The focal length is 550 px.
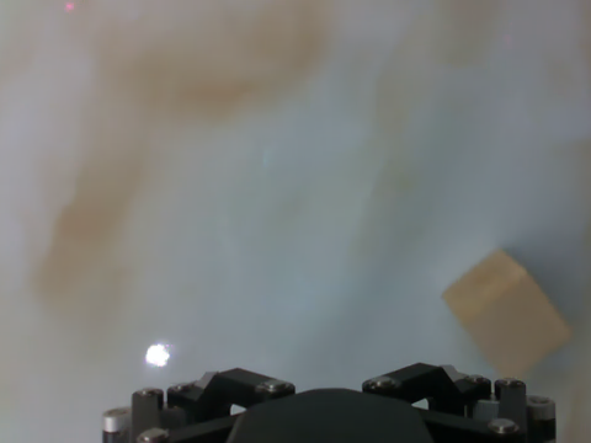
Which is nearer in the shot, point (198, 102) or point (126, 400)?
point (198, 102)

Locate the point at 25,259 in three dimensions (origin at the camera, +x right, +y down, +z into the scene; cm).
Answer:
(-20.1, 2.8, 43.5)

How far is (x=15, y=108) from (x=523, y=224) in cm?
38.2

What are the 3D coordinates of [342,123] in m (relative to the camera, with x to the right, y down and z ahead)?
(0.035, -0.072, 0.406)

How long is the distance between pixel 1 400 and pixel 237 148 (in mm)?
275

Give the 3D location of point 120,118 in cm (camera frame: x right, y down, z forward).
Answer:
(-12.5, -7.4, 41.0)

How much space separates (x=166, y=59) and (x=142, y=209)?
111mm

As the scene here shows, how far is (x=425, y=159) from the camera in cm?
41.0

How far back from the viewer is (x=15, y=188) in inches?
16.66

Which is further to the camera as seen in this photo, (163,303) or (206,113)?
(163,303)

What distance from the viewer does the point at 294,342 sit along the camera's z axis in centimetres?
44.6

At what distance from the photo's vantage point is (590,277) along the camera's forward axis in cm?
42.7

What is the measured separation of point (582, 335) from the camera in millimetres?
438

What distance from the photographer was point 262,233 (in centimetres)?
42.6

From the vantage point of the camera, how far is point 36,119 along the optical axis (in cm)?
41.1

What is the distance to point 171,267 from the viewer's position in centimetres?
43.4

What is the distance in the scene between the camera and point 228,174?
16.41 inches

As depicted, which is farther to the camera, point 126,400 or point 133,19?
point 126,400

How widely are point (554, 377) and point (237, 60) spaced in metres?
0.355

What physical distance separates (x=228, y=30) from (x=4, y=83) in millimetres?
161

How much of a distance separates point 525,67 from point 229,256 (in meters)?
0.260
